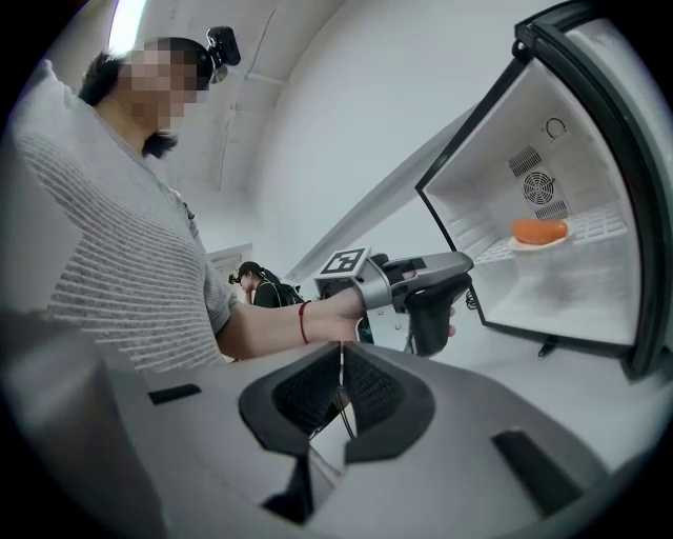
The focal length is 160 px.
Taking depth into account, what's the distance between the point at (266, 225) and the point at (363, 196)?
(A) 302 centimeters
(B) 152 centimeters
B
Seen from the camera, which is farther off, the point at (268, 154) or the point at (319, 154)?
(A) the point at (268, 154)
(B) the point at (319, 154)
A
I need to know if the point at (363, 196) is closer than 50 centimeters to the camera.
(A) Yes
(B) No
B
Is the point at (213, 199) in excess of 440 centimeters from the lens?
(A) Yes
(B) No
B
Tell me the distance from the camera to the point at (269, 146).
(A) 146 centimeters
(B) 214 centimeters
A
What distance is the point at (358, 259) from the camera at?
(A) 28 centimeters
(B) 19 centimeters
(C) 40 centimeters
B
